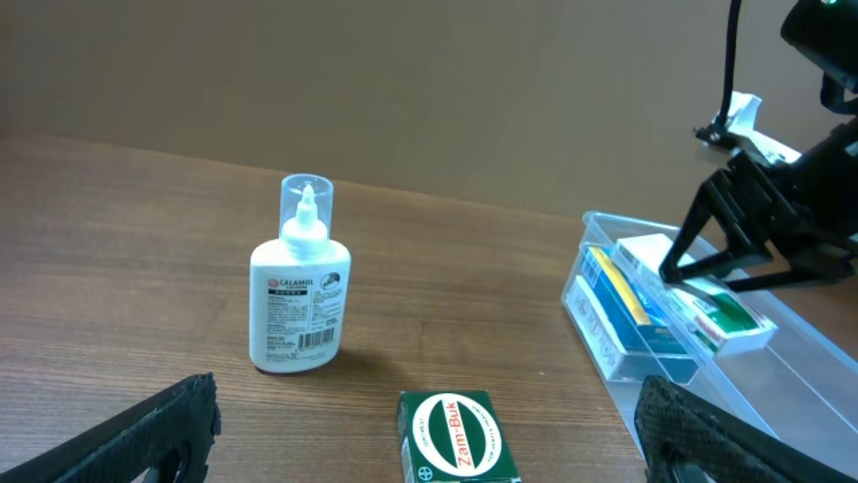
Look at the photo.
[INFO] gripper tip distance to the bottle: 185 mm
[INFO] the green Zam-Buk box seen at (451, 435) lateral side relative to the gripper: right
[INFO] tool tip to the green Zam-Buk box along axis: 114 mm
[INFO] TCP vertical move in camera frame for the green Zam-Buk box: down
